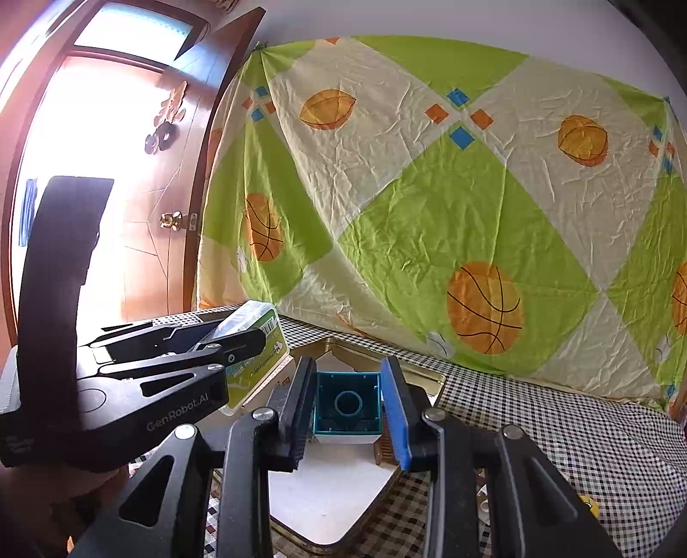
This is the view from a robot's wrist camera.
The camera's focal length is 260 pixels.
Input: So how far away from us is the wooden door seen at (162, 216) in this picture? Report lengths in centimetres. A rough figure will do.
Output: 66
